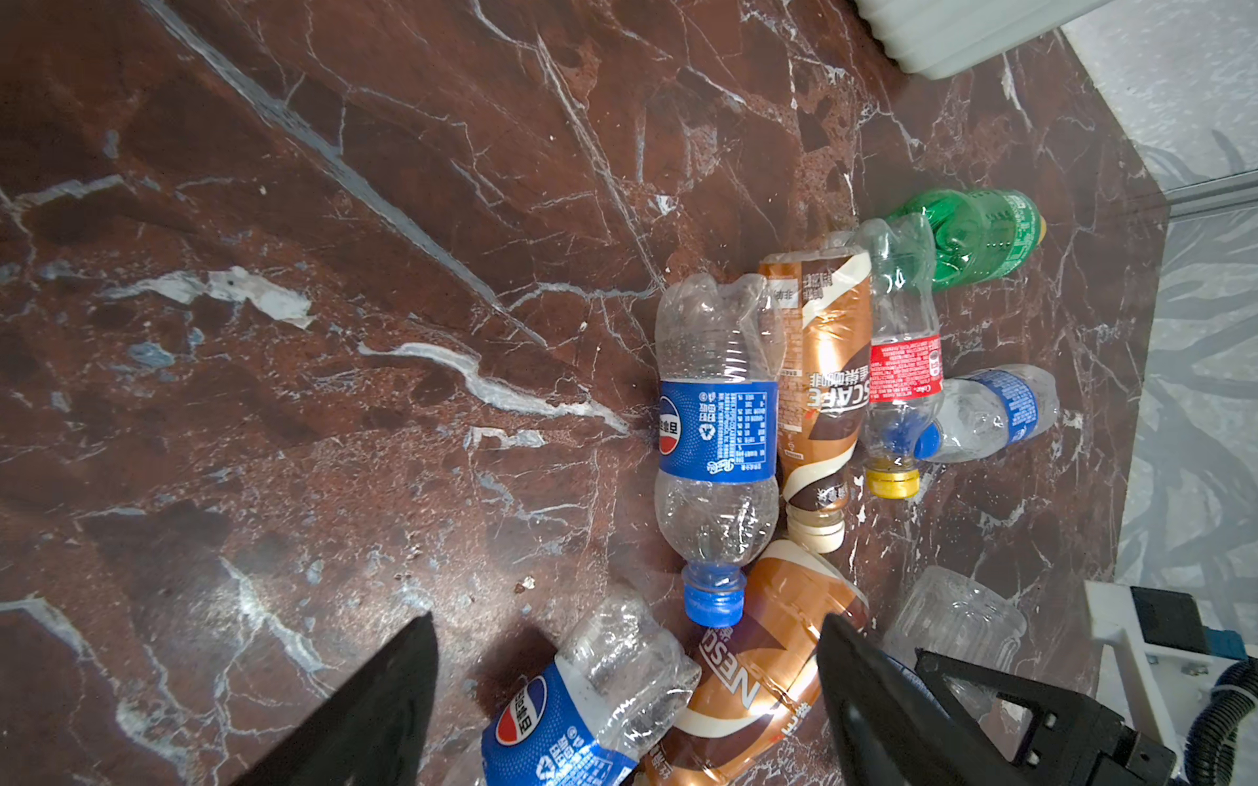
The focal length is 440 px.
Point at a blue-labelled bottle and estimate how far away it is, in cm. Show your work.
Pixel: (718, 325)
Endpoints: (719, 627), (720, 285)
Apparent size = √((720 − 719)² + (627 − 285)²) = 342 px
Real size ≈ 15.2 cm
Distance = focal length × real size / apparent size = 440 × 15.2 / 342 = 19.6 cm
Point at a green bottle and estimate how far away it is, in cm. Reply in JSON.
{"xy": [989, 227], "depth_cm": 28.0}
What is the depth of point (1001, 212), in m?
0.287
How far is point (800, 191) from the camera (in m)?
0.285
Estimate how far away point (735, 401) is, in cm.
19.5
